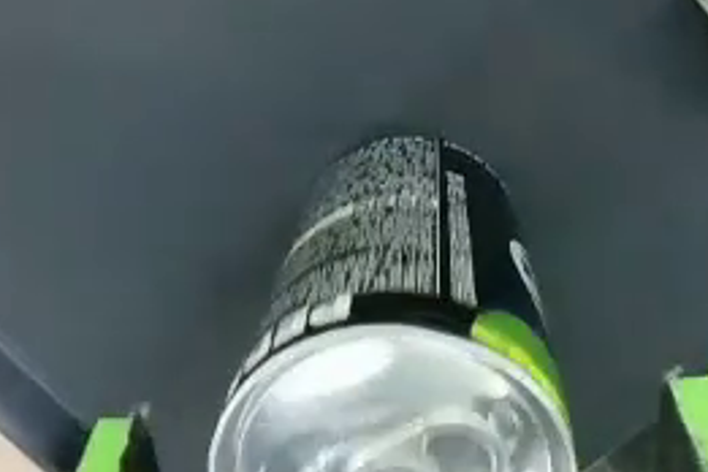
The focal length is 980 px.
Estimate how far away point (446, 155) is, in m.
0.220
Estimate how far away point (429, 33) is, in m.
0.231
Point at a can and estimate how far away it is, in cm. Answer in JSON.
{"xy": [391, 459], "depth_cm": 13.1}
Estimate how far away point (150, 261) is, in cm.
24.9
